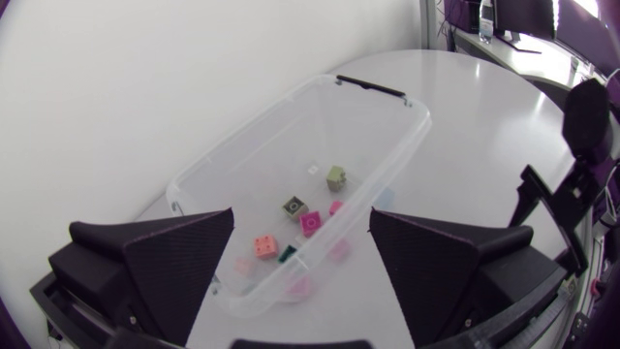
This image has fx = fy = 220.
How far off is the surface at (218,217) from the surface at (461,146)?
approximately 46.8 cm
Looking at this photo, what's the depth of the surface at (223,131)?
approximately 56.6 cm
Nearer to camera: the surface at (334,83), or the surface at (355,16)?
the surface at (334,83)
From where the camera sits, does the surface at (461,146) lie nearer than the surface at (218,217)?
no
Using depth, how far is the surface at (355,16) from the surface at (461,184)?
approximately 70.8 cm
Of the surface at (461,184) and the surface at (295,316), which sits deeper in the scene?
the surface at (461,184)
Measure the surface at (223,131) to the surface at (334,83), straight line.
approximately 36.8 cm
